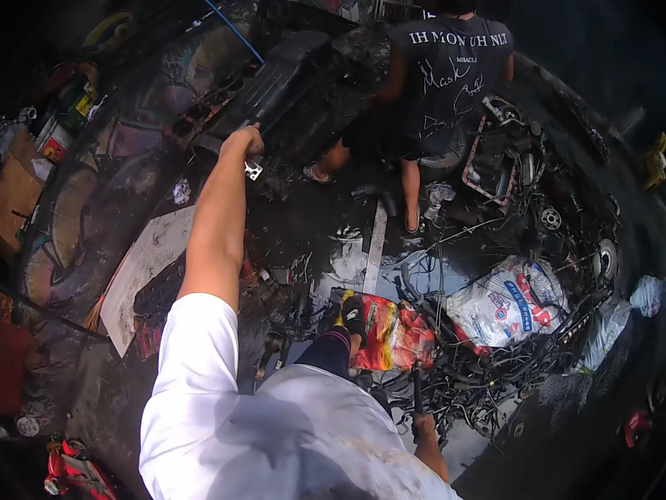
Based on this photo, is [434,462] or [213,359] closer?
[213,359]

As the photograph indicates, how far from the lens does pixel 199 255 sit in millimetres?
268

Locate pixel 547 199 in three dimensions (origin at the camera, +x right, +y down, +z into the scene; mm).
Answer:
(1784, -433, 1533)

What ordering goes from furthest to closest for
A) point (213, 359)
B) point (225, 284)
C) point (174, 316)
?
point (225, 284), point (174, 316), point (213, 359)

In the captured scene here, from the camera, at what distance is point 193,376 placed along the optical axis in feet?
0.55

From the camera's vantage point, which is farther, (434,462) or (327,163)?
(327,163)

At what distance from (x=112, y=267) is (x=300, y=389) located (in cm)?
262.3

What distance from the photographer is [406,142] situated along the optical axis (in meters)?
0.91

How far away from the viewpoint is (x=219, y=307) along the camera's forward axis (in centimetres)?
23.3

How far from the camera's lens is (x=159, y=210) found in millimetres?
1950

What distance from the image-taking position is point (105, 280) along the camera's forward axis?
182.5 centimetres

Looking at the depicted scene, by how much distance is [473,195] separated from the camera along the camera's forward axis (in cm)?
151.8

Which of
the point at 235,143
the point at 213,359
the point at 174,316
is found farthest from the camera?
the point at 235,143

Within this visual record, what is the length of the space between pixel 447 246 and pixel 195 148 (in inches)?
70.63

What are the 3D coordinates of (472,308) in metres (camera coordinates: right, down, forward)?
(0.744, 0.308, 1.193)

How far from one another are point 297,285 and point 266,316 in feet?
0.95

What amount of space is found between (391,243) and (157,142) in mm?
2073

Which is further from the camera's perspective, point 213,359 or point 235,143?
point 235,143

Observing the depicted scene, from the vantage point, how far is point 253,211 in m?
1.72

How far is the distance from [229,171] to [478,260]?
173.6 cm

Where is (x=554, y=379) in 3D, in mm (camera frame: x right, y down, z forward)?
(1708, 984, 1199)

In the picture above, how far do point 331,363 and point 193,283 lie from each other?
2.082ft

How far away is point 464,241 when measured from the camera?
159.5 cm
